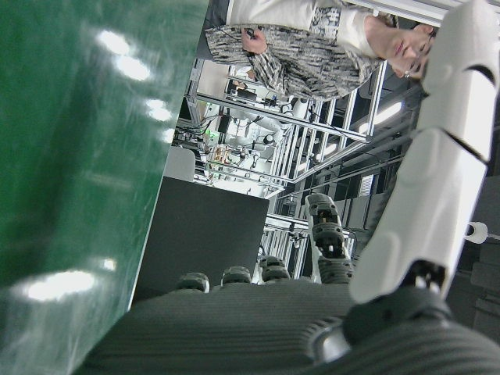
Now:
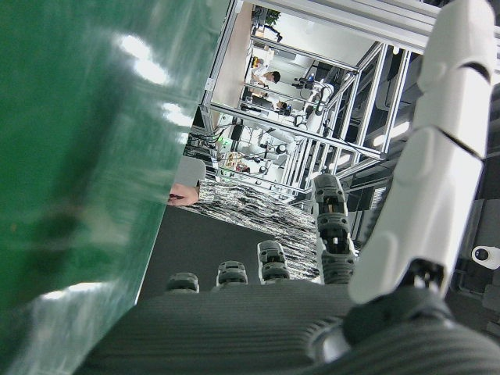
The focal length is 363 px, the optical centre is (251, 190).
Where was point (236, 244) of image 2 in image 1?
[233, 209]
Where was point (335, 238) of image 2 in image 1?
moved
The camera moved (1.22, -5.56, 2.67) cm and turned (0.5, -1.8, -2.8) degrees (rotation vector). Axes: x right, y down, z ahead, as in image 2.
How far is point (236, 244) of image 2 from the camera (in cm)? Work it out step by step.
In image 1: (233, 209)
Lens distortion: small
Corrected for the turn = (233, 209) rotated by (-0.5, 1.8, 2.8) degrees = (243, 212)
Disparity in y = 212 - 244 = -32 px
Pixels from centre = 212 - 190 = 22 px
Depth = (focal length * move down - pixels from centre * move ahead) / disparity = (363 * (-5.56) - 22 * 2.67) / (-32) = (-2018.28 - 58.74) / (-32) = -2077.02 / (-32) = 64.9 cm
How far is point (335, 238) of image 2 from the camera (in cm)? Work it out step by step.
In image 1: it moved, so can't triangulate
Estimated depth ~ 20.5 cm
